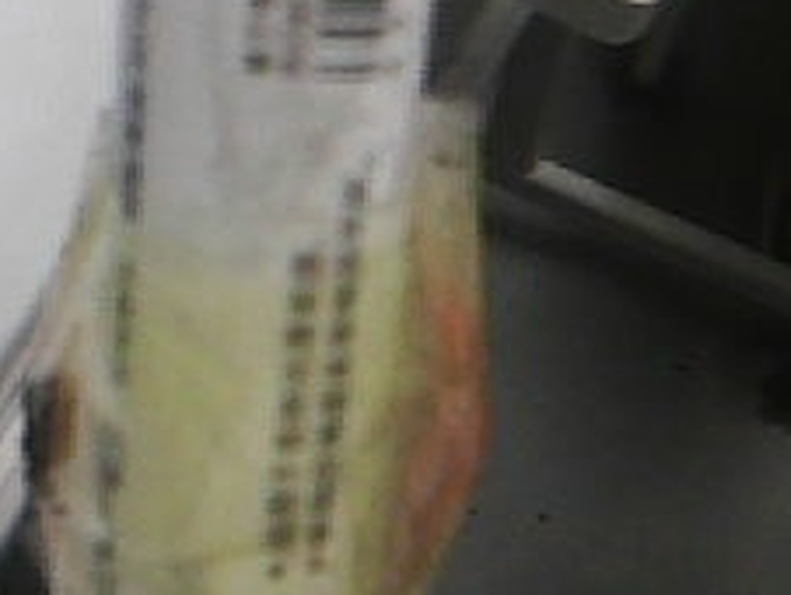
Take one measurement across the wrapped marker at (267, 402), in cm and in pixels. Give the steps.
Physical size ≈ 2.6 cm
Edges: (26, 402), (481, 402)
Size in the image = 481 - 26 = 455 px
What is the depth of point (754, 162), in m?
1.141
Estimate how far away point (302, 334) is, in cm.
8.0
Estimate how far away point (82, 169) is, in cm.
26.8
